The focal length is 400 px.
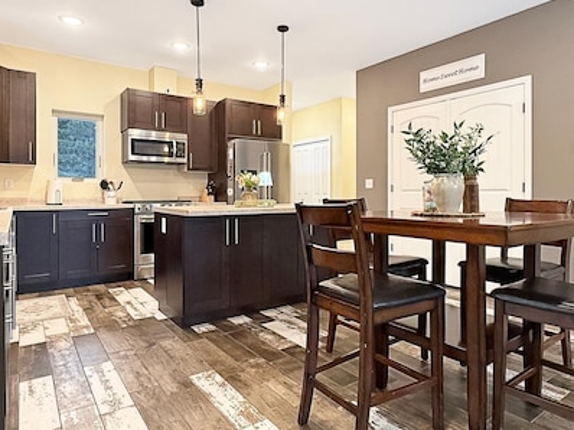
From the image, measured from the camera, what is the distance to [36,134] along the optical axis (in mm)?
4749

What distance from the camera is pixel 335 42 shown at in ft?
15.1

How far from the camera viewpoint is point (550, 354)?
8.49 ft

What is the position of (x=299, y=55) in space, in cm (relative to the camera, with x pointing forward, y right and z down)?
(505, 15, -197)

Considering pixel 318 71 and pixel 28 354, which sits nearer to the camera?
pixel 28 354

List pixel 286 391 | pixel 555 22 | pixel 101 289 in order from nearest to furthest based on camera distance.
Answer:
pixel 286 391 < pixel 555 22 < pixel 101 289

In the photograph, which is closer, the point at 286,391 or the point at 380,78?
the point at 286,391

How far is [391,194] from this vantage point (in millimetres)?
5076

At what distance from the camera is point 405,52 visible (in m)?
4.87

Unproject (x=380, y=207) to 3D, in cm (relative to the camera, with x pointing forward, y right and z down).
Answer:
(532, 123, -10)

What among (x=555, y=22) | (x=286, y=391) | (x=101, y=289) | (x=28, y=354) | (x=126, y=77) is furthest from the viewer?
(x=126, y=77)

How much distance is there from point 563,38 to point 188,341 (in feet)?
13.2

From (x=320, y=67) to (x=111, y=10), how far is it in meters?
2.69

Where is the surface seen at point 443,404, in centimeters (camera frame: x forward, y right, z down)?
(181, 71, 86)

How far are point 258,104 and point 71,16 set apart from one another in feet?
8.12

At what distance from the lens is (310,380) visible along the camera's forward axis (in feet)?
5.71

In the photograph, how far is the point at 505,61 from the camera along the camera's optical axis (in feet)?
13.0

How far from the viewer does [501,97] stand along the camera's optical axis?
4.00m

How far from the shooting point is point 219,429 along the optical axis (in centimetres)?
175

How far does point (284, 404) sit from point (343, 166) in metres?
6.02

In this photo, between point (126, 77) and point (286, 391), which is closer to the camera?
point (286, 391)

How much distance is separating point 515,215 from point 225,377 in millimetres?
1786

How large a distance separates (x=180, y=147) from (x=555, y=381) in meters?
4.68
